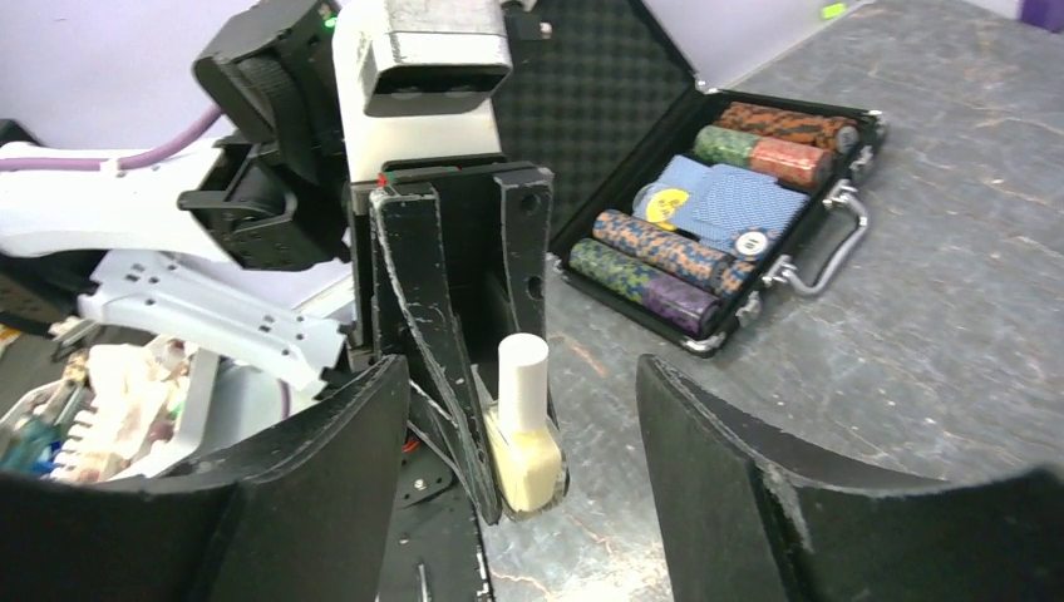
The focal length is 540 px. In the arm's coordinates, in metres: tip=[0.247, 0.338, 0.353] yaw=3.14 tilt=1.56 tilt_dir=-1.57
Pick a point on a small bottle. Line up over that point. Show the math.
Small bottle: at (526, 450)
Spot straight below the gripper: (729, 590)
Gap right in the picture ≈ -0.018 m
Gap up in the picture ≈ -0.007 m (as if seen from straight overhead; perspective puts the point's pixel above the landing spot)
Picture right, in the arm's axes = (cos(yaw), sin(yaw)) = (cos(3.14), sin(3.14)) = (-1.000, 0.002)
Picture up, in the arm's axes = (-sin(yaw), cos(yaw)) = (-0.002, -1.000)
Move = gap right × picture right + gap up × picture up = -0.018 × (-1.000, 0.002) + (-0.007) × (-0.002, -1.000) = (0.018, 0.007) m
Goal = tip + move = (0.247, 0.338) + (0.018, 0.007) = (0.265, 0.345) m
Distance to move = √(0.018² + 0.007²) = 0.019 m
Lined up before the move (within 0.02 m)? 0.019 < 0.02, so yes
